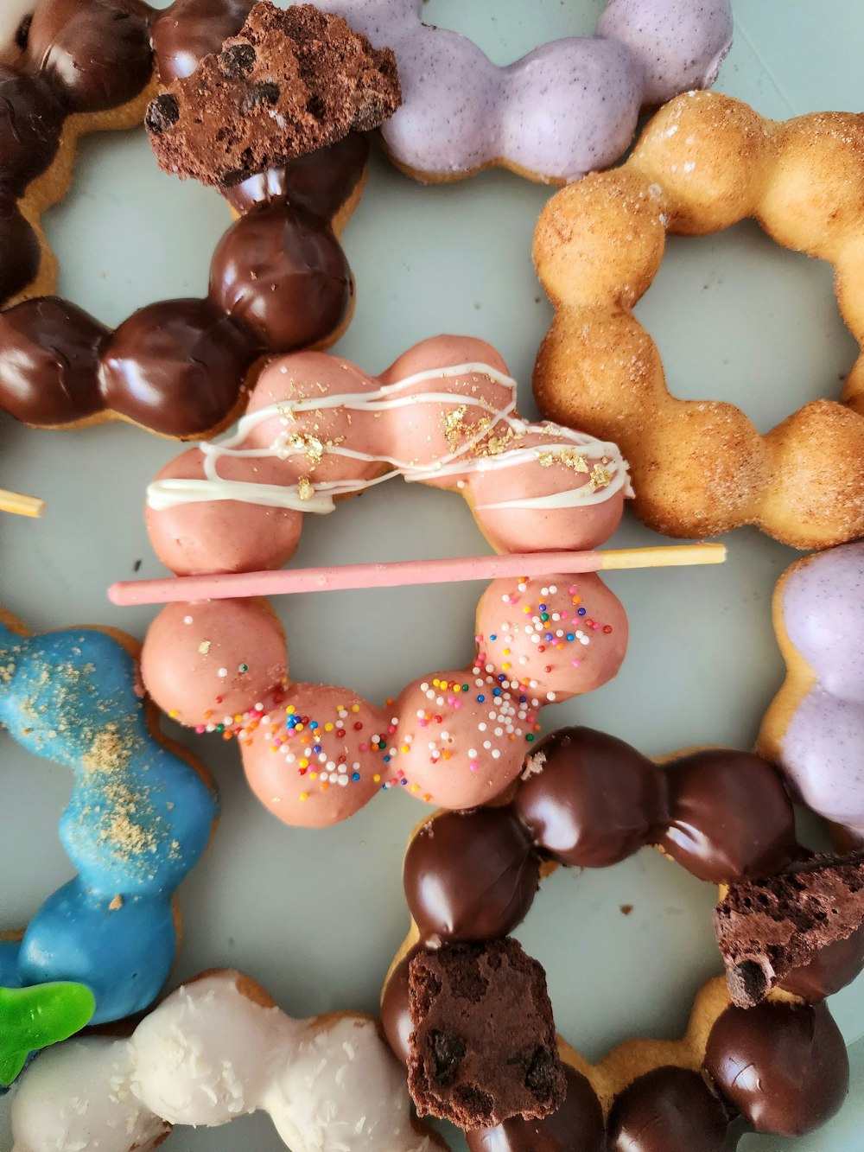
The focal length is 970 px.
Would you say the mochi donut at pixel <328, 464> is wider than 50 millimeters? Answer yes or no. yes
The brownie chunk at pixel <482, 1036> less wide than 10 millimeters? Answer yes or no. no
How far apart, point to point, are the mochi donut at pixel <328, 464> and the brownie chunk at pixel <482, 1036>? Roughly is fine. approx. 115 millimeters
